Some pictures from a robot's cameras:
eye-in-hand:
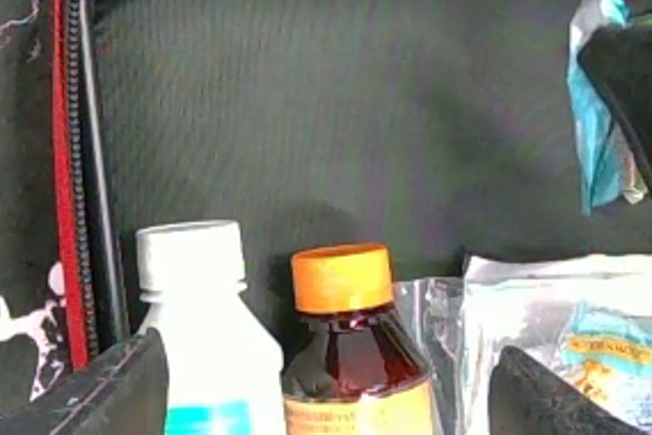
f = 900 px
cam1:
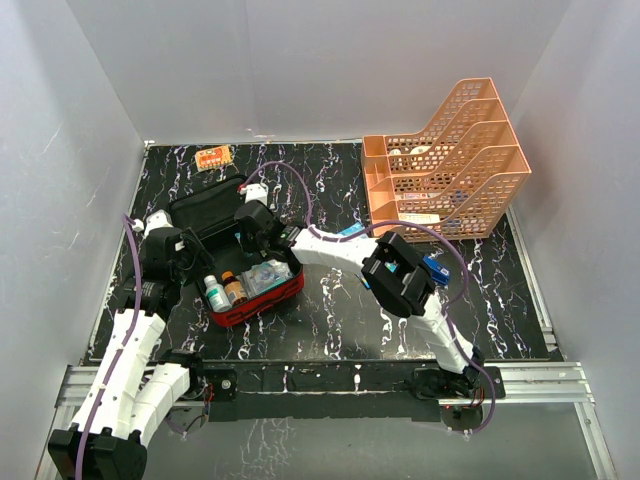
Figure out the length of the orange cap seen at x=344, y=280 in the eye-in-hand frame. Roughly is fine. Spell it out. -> one inch
